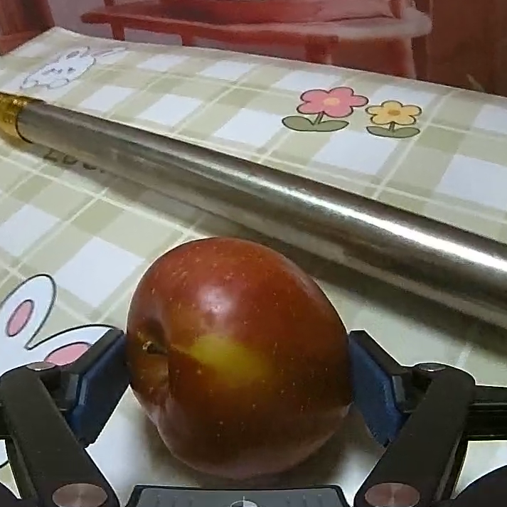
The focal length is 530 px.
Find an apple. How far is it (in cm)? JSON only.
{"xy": [235, 340], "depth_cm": 11.1}
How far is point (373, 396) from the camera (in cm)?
10.7
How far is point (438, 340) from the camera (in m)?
0.18
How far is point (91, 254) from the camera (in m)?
0.26
